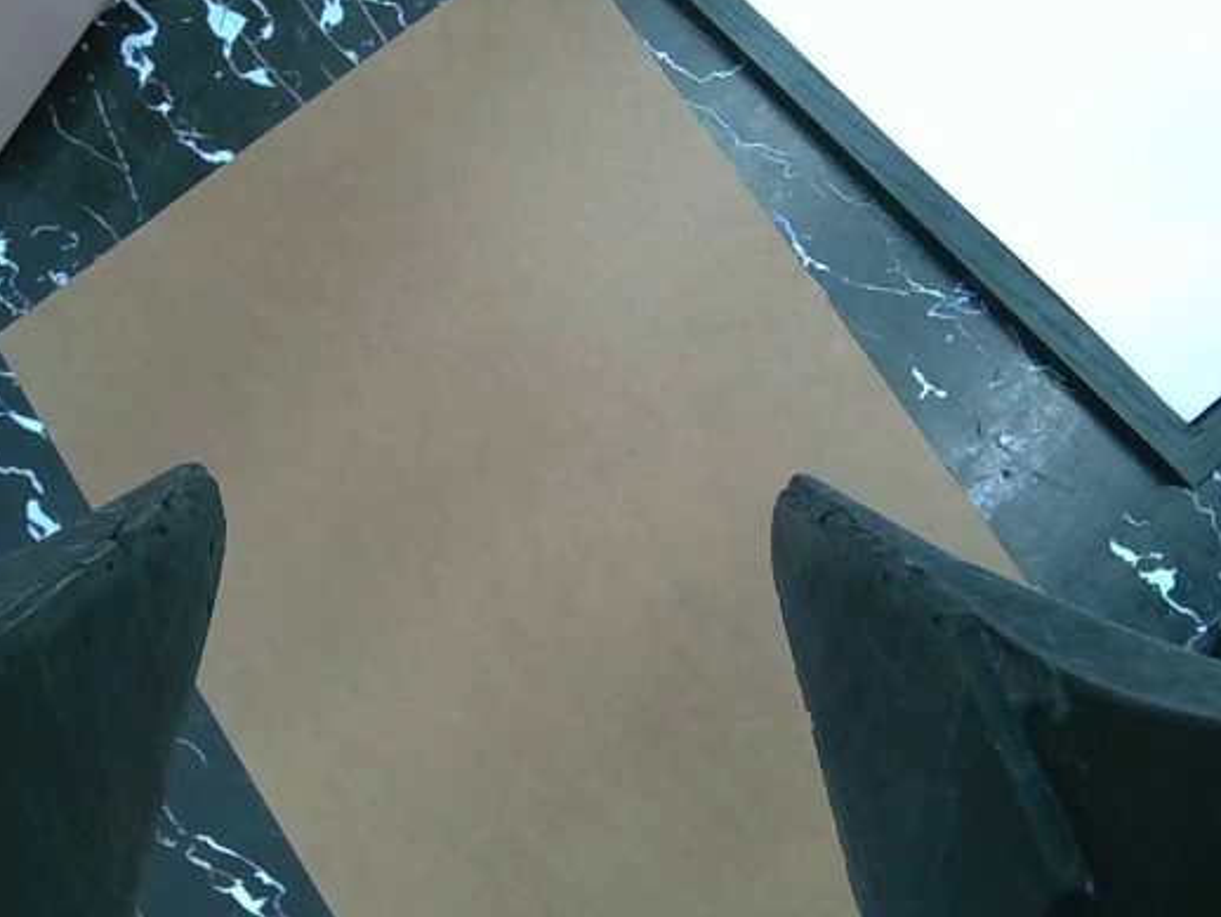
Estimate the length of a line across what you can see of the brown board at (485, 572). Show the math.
True size ≈ 30.2 cm
Edge pixels: (238, 749), (839, 321)
Size in pixels = √((839 − 238)² + (749 − 321)²) = 738 px
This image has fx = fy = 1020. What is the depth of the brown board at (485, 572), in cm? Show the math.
Depth = focal length × true size / size in pixels = 1020 × 30.2 / 738 = 41.7 cm
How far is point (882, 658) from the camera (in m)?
0.105
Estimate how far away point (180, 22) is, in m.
0.442
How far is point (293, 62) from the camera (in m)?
0.433
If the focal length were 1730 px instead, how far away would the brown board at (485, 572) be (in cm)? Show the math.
Depth = focal length × true size / size in pixels = 1730 × 30.2 / 738 = 70.8 cm
